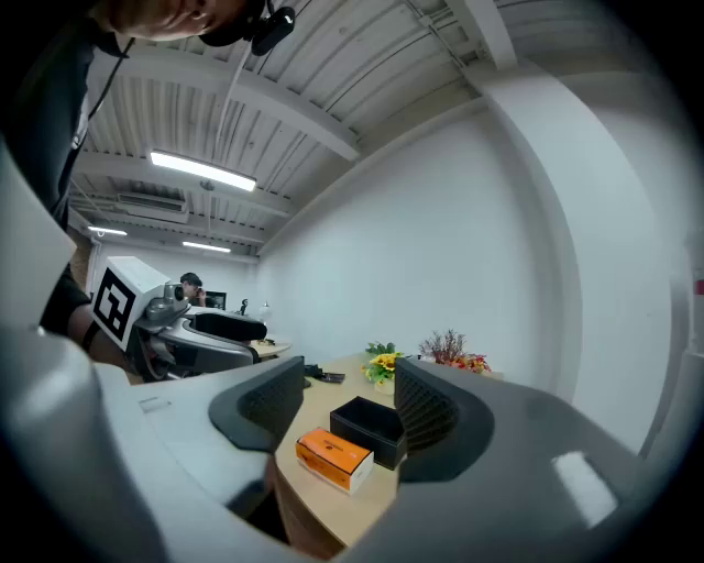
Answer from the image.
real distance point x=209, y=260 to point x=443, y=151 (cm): 598
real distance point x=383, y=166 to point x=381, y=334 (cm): 158
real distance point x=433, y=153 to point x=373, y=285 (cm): 122
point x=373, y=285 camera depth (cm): 144
